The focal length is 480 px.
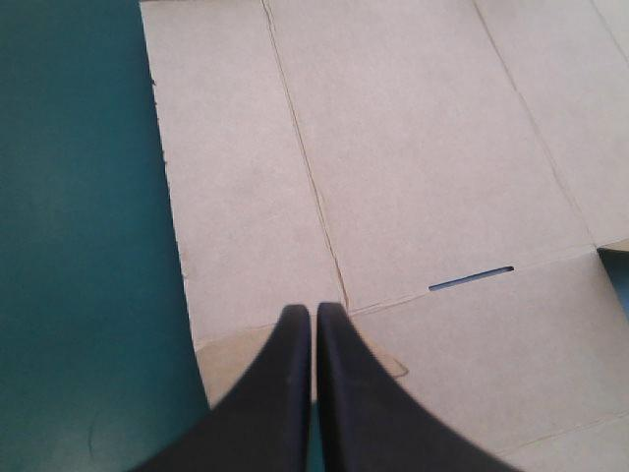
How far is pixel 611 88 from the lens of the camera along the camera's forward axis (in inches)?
15.58

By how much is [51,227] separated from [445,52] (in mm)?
327

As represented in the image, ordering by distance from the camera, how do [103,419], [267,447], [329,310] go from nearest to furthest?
[267,447] → [329,310] → [103,419]

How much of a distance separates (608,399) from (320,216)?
0.220m

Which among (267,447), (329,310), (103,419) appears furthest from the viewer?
(103,419)

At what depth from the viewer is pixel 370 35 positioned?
40.2 cm

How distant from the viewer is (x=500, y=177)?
36.4 cm

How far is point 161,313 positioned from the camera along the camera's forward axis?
0.320m

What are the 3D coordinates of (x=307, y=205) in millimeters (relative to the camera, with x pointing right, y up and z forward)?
(-3, 5, 349)

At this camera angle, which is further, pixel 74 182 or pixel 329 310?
pixel 74 182

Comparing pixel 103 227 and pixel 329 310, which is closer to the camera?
pixel 329 310

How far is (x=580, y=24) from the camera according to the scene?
41.7cm

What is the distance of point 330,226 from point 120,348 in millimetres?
159

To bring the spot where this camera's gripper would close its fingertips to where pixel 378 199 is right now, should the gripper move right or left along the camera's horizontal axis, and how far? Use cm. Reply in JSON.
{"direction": "right", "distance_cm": 4.8}

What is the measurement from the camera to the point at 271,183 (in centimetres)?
35.3

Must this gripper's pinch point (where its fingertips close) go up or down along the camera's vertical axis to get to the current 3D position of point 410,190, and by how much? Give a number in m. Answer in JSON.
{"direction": "up", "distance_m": 0.047}

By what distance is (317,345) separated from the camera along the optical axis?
106 millimetres

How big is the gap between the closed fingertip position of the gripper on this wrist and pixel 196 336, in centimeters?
21.5

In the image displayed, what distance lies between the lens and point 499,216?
1.160 ft

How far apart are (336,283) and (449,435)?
266 millimetres

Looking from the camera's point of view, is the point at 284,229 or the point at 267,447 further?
the point at 284,229

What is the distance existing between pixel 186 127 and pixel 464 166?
21.0cm

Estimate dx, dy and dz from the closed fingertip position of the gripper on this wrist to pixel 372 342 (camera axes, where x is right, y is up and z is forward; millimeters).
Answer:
(39, -55, 200)

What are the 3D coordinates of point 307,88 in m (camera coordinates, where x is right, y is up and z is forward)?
(-0.003, 0.097, 0.382)

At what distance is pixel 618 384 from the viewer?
317mm

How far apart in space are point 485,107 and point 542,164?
0.202ft

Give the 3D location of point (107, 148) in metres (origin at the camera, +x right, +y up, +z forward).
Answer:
(-0.148, 0.046, 0.358)
